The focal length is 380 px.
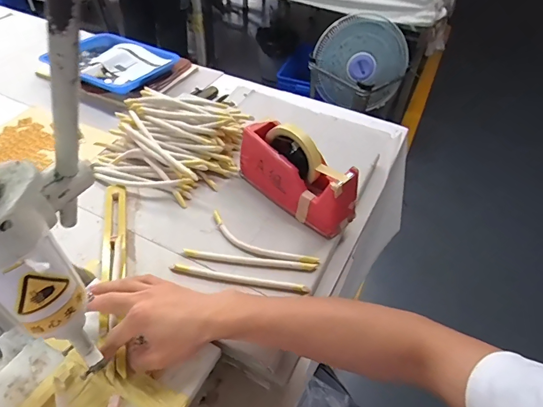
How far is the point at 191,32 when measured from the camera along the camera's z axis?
6.585 ft

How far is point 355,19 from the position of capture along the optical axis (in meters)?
1.534

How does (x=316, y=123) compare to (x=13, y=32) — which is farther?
(x=13, y=32)

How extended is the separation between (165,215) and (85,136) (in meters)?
0.339

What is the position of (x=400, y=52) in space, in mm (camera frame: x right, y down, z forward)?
(546, -643, 1595)

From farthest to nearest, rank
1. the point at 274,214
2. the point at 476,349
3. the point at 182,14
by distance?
the point at 182,14 > the point at 274,214 > the point at 476,349

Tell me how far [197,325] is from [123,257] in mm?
177

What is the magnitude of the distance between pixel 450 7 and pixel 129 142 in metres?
1.709

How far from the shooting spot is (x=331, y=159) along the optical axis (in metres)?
0.809

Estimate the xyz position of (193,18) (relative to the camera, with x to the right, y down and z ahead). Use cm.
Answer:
(-40.8, -96.2, 195.7)

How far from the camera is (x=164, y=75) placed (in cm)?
92.9

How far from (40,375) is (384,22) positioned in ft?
5.333

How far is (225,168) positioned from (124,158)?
0.172 metres

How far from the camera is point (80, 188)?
336 mm

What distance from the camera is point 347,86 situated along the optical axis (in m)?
1.546

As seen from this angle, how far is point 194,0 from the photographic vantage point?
1.889m

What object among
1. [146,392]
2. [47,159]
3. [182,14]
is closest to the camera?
[146,392]

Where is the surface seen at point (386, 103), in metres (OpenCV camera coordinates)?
(0.537, -0.466, 1.747)

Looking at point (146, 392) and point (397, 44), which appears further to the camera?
point (397, 44)

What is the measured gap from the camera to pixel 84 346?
0.372 m

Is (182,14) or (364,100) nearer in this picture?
(364,100)

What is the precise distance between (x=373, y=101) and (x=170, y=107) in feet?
4.134

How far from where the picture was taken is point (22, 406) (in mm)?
390
